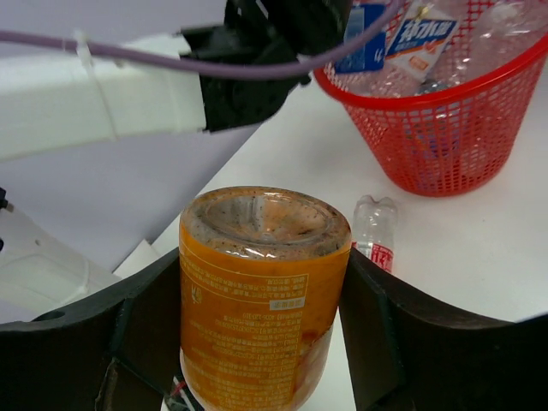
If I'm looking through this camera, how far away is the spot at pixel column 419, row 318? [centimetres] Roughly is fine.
Its depth is about 7 cm.
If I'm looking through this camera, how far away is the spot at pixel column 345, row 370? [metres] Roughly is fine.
0.40 m.
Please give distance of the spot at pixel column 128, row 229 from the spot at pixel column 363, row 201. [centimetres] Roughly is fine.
Roughly 47 cm.
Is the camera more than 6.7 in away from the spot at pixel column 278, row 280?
No
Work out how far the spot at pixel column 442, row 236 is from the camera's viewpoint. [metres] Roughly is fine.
0.43 m from the camera.
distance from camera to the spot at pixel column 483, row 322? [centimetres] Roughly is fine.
6 cm, roughly.
